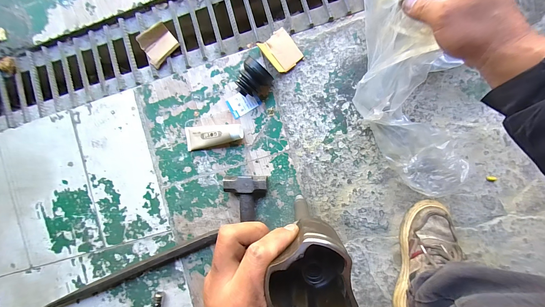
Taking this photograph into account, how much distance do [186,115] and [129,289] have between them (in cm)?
49.5

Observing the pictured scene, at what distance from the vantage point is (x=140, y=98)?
647 millimetres

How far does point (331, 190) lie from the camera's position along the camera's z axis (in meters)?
0.606

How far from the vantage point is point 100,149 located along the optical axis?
2.167 ft

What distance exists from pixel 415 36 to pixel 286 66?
1.034ft

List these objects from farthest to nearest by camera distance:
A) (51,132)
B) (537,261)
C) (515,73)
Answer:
(51,132), (537,261), (515,73)

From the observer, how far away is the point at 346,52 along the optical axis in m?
0.607

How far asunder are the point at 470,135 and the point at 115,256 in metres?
0.962

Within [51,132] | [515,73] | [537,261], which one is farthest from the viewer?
[51,132]

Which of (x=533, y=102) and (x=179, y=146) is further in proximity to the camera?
(x=179, y=146)

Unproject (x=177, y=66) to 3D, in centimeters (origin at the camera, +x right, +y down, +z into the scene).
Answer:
(-25.4, -23.4, 64.9)

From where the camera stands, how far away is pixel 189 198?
63.8cm

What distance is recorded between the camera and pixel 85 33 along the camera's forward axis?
67.2cm

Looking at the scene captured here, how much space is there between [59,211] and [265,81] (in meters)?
0.673

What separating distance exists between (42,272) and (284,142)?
78.3 cm

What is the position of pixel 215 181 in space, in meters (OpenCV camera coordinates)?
(-0.149, 0.072, 0.630)

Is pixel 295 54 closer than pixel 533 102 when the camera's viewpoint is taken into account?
No

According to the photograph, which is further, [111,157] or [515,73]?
[111,157]

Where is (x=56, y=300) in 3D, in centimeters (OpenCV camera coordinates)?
(-59.9, 40.5, 67.2)

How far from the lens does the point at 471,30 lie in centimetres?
25.1

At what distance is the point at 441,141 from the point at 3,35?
116.3 centimetres

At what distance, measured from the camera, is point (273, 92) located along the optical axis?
61.9cm

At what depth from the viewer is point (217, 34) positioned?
64.7cm
